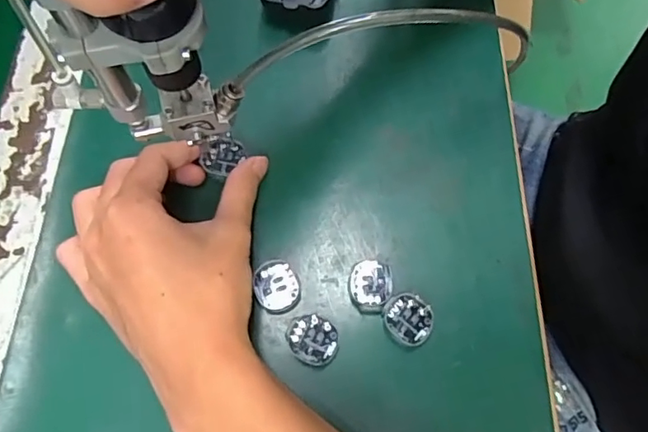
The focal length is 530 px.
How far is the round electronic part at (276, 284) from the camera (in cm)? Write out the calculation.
Opposite edges: (276, 260), (276, 314)
Real size ~ 3.1 cm
Size in pixels = 314 - 260 = 54 px
Distance = focal length * real size / size in pixels = 530 * 3.1 / 54 = 30.4 cm
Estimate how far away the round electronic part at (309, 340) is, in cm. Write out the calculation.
Opposite edges: (312, 313), (312, 367)
Real size ~ 2.9 cm
Size in pixels = 367 - 313 = 54 px
Distance = focal length * real size / size in pixels = 530 * 2.9 / 54 = 28.5 cm
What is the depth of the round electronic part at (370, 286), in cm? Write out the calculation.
Opposite edges: (370, 260), (370, 314)
Real size ~ 3.1 cm
Size in pixels = 314 - 260 = 54 px
Distance = focal length * real size / size in pixels = 530 * 3.1 / 54 = 30.4 cm
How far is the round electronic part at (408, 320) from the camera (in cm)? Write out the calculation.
Opposite edges: (407, 293), (408, 347)
Real size ~ 3.1 cm
Size in pixels = sqrt((408 - 407)**2 + (347 - 293)**2) = 54 px
Distance = focal length * real size / size in pixels = 530 * 3.1 / 54 = 30.4 cm
